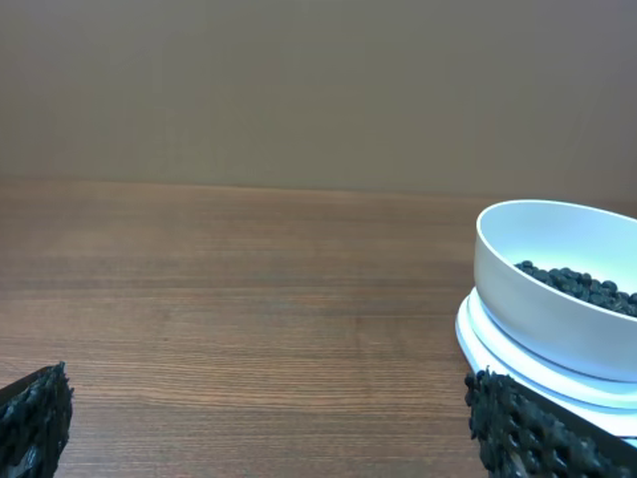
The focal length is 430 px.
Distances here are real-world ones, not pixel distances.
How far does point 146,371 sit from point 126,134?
0.38 meters

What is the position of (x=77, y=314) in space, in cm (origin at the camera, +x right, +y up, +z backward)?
(-20.2, -6.3, -34.4)

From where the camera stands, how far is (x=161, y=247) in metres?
0.45

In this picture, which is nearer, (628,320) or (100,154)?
(628,320)

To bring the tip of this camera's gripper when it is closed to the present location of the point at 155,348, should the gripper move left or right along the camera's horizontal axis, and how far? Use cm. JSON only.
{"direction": "left", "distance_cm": 11.6}

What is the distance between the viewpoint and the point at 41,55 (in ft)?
1.65

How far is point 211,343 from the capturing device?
1.099 ft

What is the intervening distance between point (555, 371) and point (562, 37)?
45.6 cm

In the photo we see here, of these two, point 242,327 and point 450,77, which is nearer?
point 242,327

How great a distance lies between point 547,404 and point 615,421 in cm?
26.7

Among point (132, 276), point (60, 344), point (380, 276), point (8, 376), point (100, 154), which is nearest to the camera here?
point (8, 376)

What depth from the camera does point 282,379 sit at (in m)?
0.31

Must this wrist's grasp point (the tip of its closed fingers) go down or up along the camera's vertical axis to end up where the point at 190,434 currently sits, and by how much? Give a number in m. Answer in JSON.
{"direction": "down", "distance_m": 0.089}

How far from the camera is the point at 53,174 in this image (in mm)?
575

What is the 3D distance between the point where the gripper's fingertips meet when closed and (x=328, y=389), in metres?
0.23

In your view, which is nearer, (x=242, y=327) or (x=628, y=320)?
(x=628, y=320)

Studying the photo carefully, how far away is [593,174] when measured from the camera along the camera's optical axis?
662 millimetres

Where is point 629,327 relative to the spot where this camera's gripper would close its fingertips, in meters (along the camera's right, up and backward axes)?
(0.180, -0.015, -0.156)

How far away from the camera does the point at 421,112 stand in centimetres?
59.1

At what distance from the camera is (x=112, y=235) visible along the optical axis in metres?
0.46

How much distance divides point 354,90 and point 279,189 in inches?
6.57

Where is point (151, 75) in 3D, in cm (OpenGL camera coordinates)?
(-21.2, 20.8, -52.9)

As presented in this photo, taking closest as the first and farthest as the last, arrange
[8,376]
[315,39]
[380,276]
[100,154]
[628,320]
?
[628,320] → [8,376] → [380,276] → [315,39] → [100,154]

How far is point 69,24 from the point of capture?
490 millimetres

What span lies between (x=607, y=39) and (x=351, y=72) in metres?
0.32

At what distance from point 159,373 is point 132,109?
0.39 m

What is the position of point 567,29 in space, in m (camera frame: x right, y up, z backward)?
(0.307, 0.259, -0.558)
